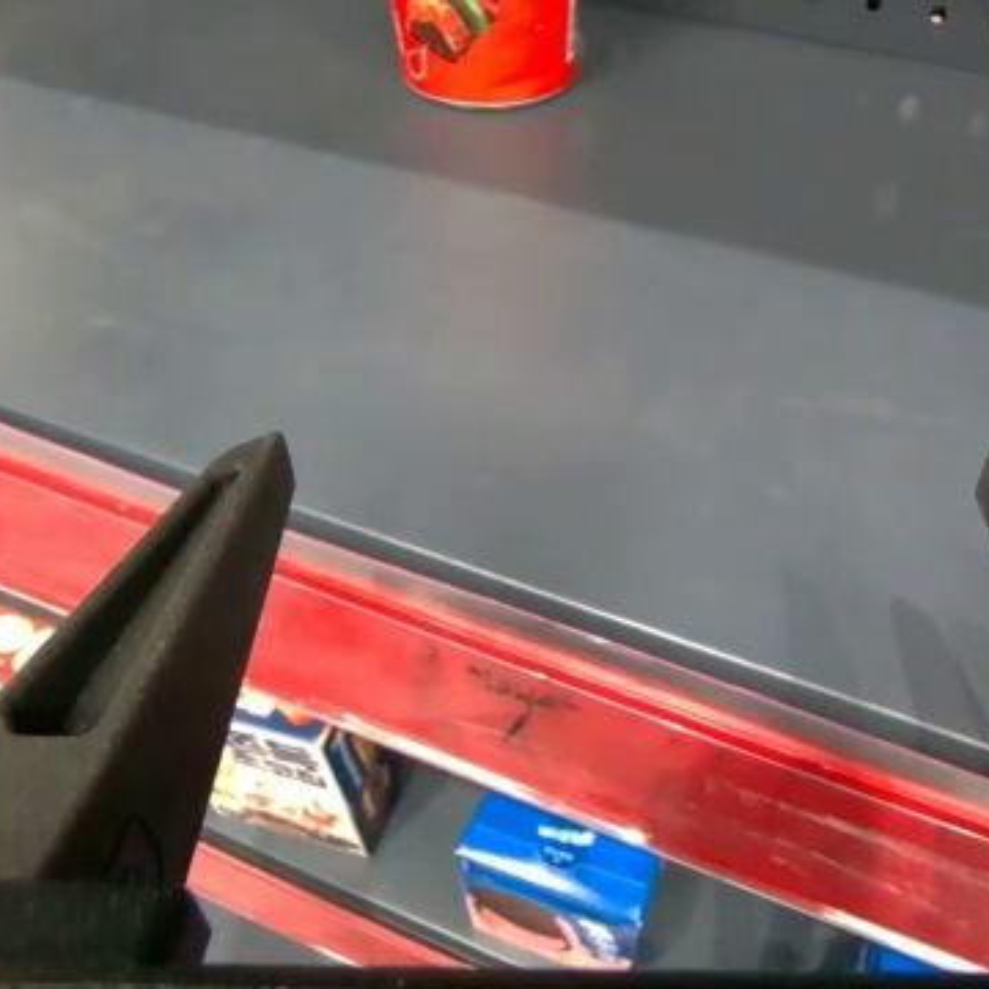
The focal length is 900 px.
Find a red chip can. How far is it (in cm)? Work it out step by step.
Position in the image: (487, 50)
Endpoints: (402, 53), (575, 53)
Apparent span = 575 - 402 = 173 px
Actual span ≈ 5.9 cm
Depth = focal length · actual span / apparent span = 900 · 5.9 / 173 = 30.7 cm
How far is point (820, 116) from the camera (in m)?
0.285
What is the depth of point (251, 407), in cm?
20.6
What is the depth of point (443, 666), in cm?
18.0
